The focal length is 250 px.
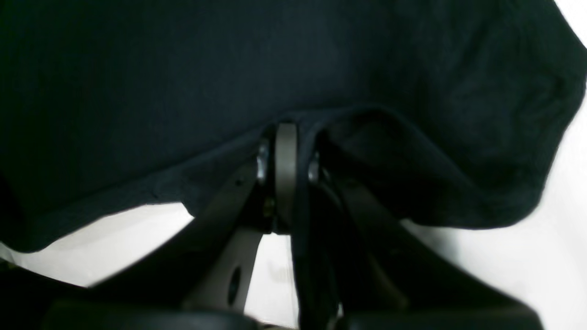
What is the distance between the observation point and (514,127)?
130 millimetres

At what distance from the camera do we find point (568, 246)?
14.3cm

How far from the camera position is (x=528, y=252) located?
15.0 cm

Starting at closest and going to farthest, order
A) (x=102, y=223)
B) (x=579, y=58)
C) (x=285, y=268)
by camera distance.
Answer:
(x=579, y=58), (x=285, y=268), (x=102, y=223)

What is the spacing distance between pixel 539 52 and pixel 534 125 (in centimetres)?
3.6

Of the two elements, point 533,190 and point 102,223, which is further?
point 102,223

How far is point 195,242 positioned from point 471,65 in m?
0.156

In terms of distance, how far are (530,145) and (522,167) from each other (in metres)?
0.012

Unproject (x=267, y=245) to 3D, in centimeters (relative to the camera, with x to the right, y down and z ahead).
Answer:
(-2.2, 6.8, 21.1)

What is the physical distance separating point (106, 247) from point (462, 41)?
0.388 m

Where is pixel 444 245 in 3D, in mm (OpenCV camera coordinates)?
(96, 52, 161)

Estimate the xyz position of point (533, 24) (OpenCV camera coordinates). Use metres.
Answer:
(0.119, -0.070, 0.123)

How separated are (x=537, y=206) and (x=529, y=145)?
0.040 m

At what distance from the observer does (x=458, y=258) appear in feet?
0.534

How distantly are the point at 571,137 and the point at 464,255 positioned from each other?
8.8 cm

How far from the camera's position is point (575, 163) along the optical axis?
5.39 inches

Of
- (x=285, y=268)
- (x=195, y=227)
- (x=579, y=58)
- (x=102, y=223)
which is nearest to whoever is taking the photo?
(x=195, y=227)

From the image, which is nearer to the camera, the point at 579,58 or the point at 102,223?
the point at 579,58

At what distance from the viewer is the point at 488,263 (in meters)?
0.158

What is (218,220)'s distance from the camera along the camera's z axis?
0.228ft

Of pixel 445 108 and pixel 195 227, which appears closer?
pixel 195 227

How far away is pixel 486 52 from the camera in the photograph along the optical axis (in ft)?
0.425

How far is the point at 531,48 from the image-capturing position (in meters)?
0.123
